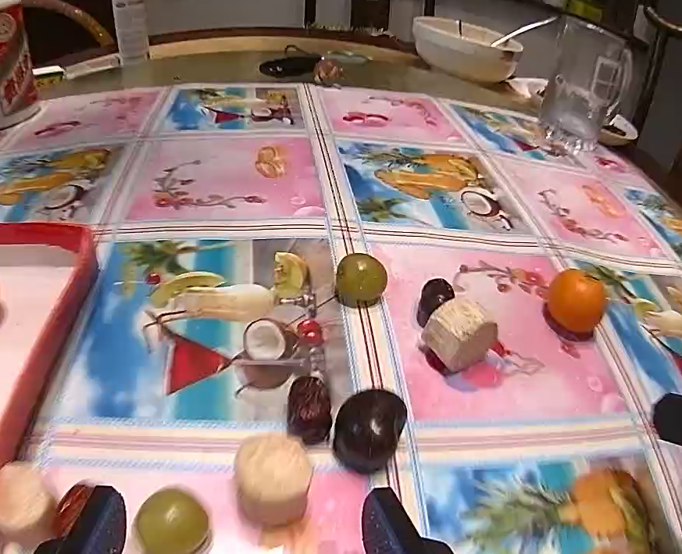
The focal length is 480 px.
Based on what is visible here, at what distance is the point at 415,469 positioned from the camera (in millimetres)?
178

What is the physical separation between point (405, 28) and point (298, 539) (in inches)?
61.57

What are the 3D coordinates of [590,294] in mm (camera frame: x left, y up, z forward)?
(-137, -3, 238)

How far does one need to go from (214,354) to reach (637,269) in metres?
0.319

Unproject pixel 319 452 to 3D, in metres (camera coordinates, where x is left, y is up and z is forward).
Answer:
(0.007, -0.067, 0.177)

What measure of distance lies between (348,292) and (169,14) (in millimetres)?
1506

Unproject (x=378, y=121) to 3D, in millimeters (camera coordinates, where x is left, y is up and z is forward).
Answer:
(-40, 150, 449)

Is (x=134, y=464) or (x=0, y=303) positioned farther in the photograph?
(x=0, y=303)

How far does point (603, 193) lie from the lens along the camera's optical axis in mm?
421

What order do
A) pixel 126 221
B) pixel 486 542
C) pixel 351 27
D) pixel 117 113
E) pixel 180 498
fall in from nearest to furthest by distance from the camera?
pixel 180 498 < pixel 486 542 < pixel 126 221 < pixel 117 113 < pixel 351 27

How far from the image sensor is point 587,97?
1.572 ft

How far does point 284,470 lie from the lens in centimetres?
14.1

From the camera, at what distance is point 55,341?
0.178 metres

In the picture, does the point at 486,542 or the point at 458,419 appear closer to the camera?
the point at 486,542

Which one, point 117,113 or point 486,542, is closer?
point 486,542

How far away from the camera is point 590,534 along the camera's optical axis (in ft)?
0.536

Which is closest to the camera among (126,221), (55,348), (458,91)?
(55,348)

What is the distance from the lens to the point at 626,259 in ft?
1.101

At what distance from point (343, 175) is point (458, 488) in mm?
238

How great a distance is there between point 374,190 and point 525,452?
0.207m

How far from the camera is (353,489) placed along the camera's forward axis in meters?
0.167

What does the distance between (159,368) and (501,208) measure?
0.880 feet

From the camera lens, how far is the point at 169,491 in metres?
0.136
